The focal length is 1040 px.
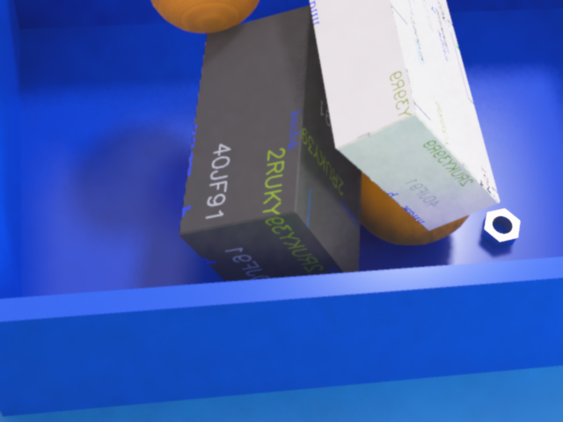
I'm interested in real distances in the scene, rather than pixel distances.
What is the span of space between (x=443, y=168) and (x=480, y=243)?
0.14 metres

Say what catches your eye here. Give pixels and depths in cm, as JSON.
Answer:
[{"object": "box", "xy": [268, 158], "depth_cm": 48.3}]

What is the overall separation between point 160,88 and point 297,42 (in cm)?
14.8

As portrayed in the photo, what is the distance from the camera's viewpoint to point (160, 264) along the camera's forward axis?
58.0 centimetres

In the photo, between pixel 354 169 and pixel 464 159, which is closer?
pixel 464 159

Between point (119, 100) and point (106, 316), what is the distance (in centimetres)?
22.3

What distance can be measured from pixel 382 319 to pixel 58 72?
0.904 ft

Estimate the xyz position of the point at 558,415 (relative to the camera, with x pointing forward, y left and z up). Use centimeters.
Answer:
(56.1, -15.0, -11.1)

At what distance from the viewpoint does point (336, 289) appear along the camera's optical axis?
17.81 inches

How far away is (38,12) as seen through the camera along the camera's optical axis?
63.9 centimetres

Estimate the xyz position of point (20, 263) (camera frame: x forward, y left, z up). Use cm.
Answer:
(56.8, 14.3, -2.9)

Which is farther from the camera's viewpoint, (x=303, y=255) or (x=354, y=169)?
(x=354, y=169)

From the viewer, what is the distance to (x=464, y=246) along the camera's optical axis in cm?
60.4

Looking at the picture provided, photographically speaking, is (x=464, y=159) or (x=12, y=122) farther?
(x=12, y=122)

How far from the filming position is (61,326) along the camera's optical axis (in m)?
0.44

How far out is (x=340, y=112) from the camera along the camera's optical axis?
458 millimetres

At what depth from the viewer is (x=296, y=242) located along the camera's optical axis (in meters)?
0.48

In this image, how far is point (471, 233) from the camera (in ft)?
2.00
